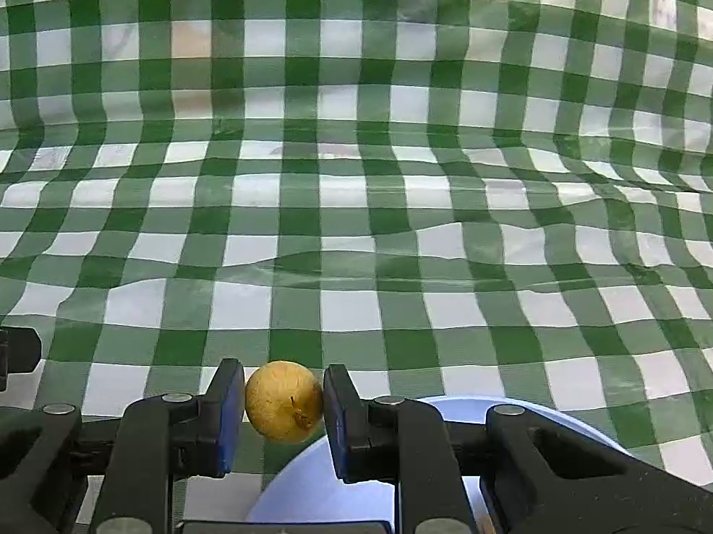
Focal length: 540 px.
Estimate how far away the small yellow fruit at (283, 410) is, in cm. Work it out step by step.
True size ≈ 2.1 cm
Endpoints: (283, 360), (283, 442)
Apparent size = 442 - 360 = 82 px
Depth = focal length · true size / apparent size = 540 · 2.1 / 82 = 13.8 cm
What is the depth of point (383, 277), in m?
0.32
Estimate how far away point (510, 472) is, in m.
0.07
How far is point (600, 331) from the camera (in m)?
0.28
